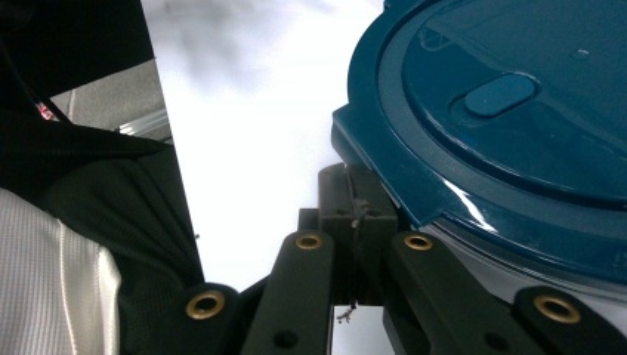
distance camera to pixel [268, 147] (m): 0.197
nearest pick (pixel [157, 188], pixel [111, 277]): pixel [111, 277]
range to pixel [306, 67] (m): 0.235
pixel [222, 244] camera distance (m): 0.164
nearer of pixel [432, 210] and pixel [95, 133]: pixel [432, 210]
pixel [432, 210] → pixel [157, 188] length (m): 0.245
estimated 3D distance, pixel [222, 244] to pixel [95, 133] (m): 0.213
